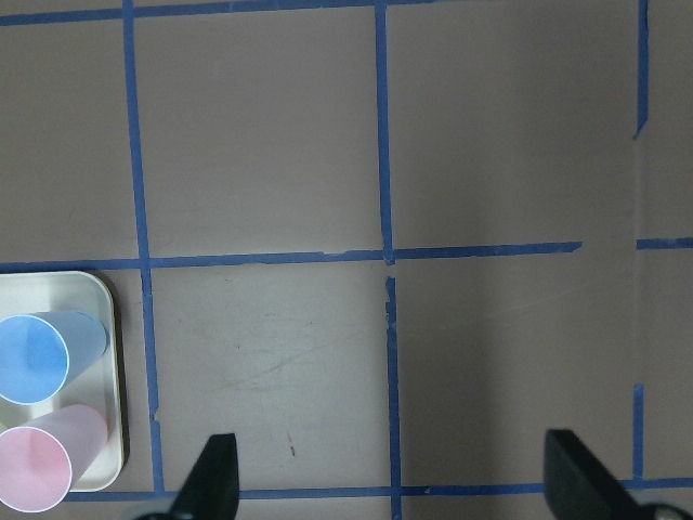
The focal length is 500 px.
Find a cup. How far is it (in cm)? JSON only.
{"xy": [47, 452], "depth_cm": 46.1}
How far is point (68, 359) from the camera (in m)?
0.420
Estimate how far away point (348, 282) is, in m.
0.492
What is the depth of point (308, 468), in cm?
50.9
